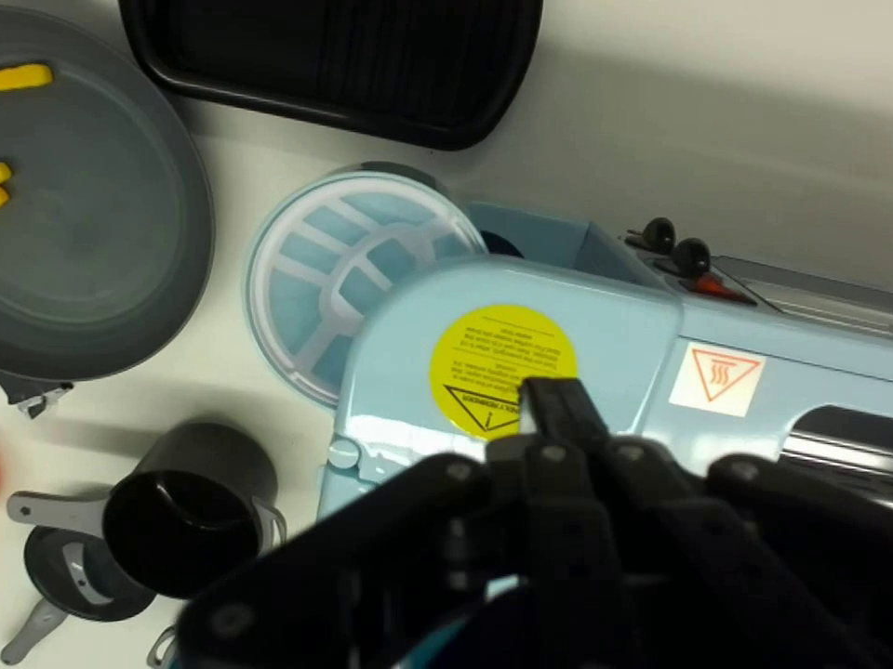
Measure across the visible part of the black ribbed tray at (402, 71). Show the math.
Real size ~ 24.2 cm
Edge pixels: (149, 74), (524, 74)
Size in pixels = 524 - 149 = 375 px
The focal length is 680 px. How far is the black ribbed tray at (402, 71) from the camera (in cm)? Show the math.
Distance from the camera = focal length * real size / size in pixels = 680 * 24.2 / 375 = 43.9 cm
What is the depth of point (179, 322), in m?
0.490
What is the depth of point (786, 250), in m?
0.487
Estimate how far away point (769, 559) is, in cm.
9.2
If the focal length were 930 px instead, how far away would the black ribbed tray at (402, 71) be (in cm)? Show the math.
Distance from the camera = focal length * real size / size in pixels = 930 * 24.2 / 375 = 60.0 cm
